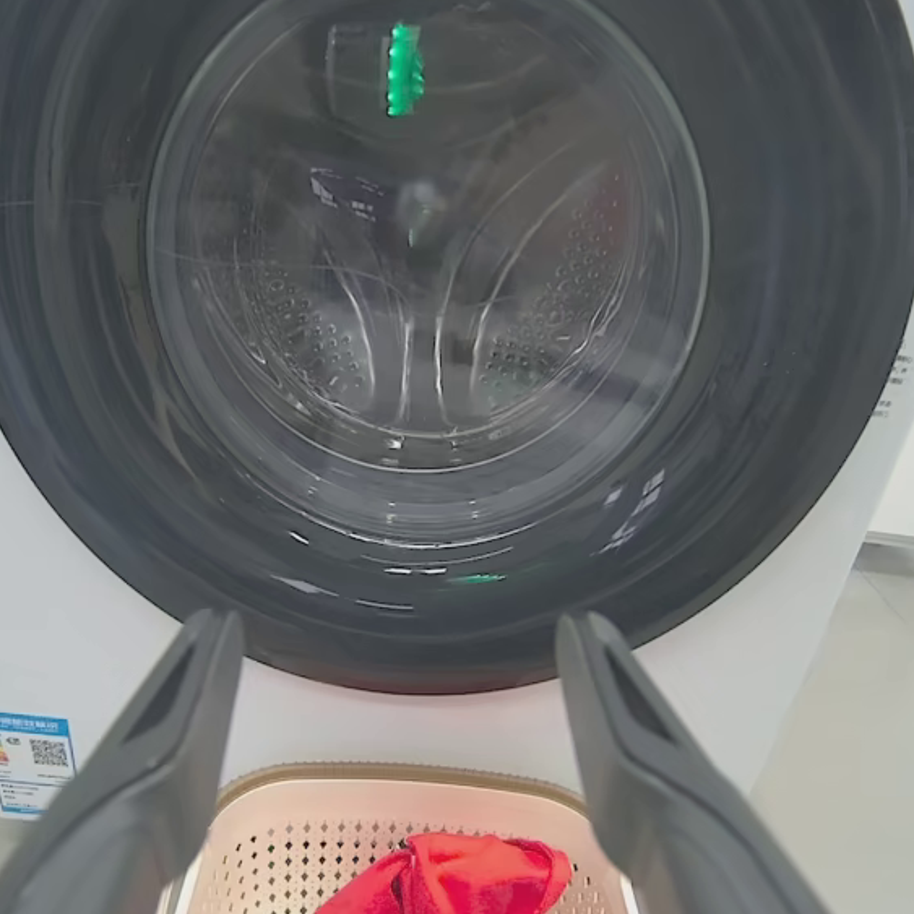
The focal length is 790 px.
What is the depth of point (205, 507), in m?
0.45
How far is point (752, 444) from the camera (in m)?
0.41
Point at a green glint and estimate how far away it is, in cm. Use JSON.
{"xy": [401, 65], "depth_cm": 37.7}
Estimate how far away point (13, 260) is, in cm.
37.4
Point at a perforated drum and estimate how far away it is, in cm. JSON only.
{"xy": [427, 306], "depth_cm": 44.3}
